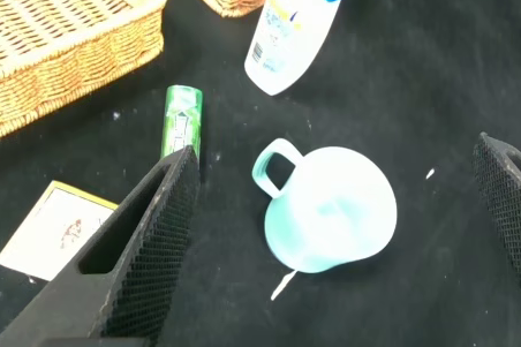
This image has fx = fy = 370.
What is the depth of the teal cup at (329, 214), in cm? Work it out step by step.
True size ~ 7.6 cm
Edges: (315, 150), (340, 263)
Apparent size = sqrt((340 - 315)**2 + (263 - 150)**2) = 116 px
Depth = focal length * true size / apparent size = 370 * 7.6 / 116 = 24.2 cm
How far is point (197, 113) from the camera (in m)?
0.320
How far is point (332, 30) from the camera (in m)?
0.445
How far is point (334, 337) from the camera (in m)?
0.297
